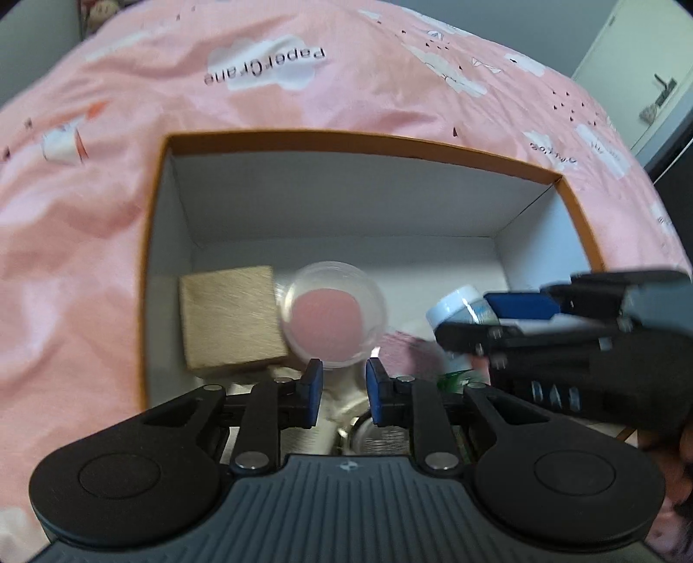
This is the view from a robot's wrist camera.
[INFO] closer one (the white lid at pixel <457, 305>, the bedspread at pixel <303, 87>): white lid
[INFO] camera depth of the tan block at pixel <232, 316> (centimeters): 18
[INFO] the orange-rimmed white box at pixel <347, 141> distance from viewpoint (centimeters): 17
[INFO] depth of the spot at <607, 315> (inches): 5
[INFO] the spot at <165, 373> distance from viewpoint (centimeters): 12
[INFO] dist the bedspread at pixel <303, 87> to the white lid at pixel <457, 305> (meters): 0.36
